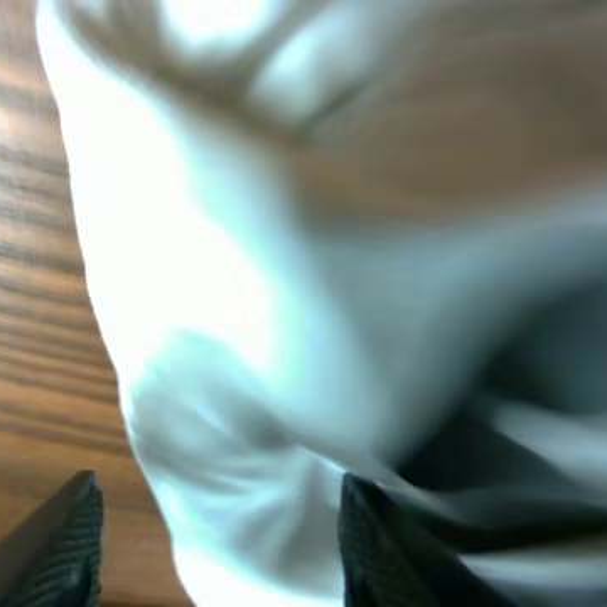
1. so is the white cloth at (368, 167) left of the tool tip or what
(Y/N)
N
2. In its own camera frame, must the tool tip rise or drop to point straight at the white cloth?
up
